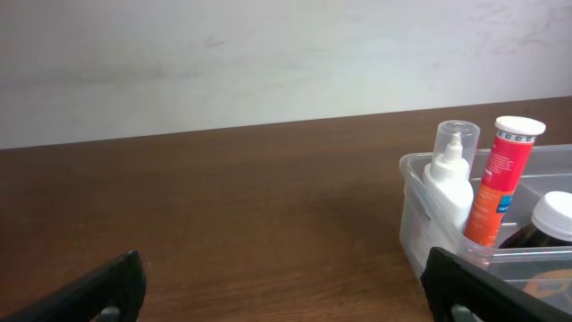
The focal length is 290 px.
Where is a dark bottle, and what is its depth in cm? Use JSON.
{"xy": [547, 233], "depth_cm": 19.6}
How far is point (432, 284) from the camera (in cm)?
9.1
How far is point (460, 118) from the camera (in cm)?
60.3
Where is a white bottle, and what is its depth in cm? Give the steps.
Pixel: (445, 173)
Edges: (440, 154), (463, 229)
Size in pixels = √((463 - 440)² + (229 - 154)²) = 78 px
Real size ≈ 6.7 cm
Depth = focal length · real size / size in pixels = 290 · 6.7 / 78 = 24.9 cm
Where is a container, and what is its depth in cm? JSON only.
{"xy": [547, 175], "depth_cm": 31.4}
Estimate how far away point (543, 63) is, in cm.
64.3
